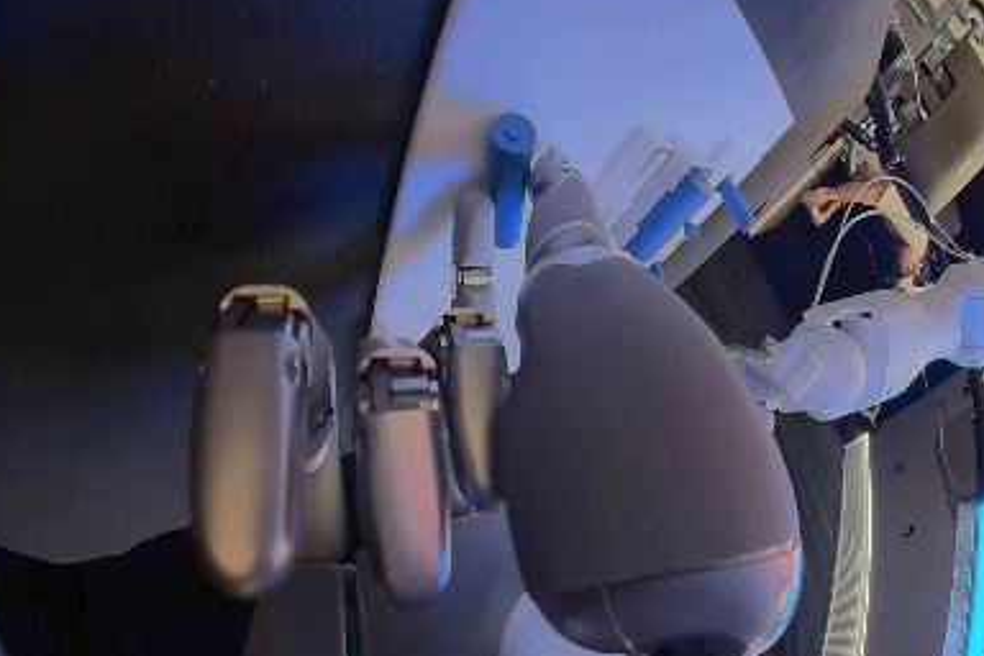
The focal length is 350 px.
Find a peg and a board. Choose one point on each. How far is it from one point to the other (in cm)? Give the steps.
Peg: pixel (508, 180), depth ≈ 11.4 cm
Board: pixel (621, 26), depth ≈ 9.9 cm
Offset across the image ≈ 5.6 cm
Depth offset = 11.4 - 9.9 = 1.5 cm
Total distance = sqrt(offset across the image^2 + depth offset^2) = sqrt(5.6^2 + 1.5^2) = 5.8 cm
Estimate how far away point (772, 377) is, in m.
0.332
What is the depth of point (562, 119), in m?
0.121
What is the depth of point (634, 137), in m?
0.155
